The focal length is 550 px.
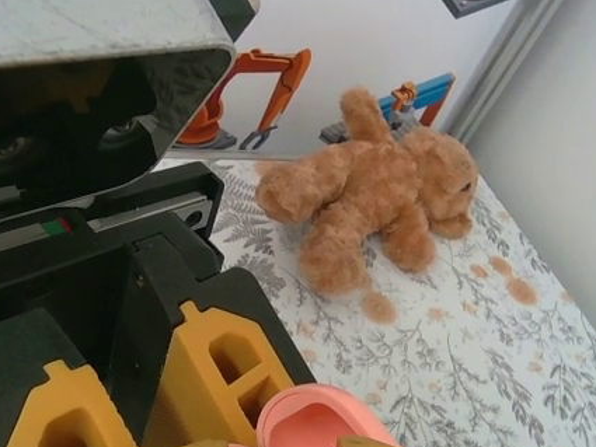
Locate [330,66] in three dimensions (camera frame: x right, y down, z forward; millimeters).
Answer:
(40, -197, 716)

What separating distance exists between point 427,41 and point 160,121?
70.3 cm

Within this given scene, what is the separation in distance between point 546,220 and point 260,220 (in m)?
0.413

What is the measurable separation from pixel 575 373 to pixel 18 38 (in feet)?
2.131

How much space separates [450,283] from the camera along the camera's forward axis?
63.0 cm

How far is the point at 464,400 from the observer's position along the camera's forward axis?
519 mm

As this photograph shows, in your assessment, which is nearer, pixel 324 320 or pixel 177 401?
pixel 177 401

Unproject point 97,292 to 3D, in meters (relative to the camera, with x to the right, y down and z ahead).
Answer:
(-0.046, 0.016, 0.123)

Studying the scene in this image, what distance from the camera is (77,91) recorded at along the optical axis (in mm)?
77

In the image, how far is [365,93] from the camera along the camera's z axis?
0.619 meters

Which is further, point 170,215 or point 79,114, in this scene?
point 170,215

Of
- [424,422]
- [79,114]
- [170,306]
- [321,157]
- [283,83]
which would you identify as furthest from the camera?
[283,83]

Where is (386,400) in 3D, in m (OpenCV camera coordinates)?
(0.080, 0.160, 0.492)

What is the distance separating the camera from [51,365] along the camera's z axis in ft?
0.316

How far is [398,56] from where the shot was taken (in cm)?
74.1

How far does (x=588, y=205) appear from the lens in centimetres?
71.2

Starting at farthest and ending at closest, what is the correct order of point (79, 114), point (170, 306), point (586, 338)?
point (586, 338) > point (170, 306) > point (79, 114)

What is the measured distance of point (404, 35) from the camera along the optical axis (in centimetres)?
71.7

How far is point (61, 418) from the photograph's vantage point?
3.60 inches

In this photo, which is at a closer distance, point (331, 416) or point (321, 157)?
point (331, 416)

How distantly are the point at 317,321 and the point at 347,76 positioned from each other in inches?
13.93

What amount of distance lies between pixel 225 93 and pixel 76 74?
0.636 meters
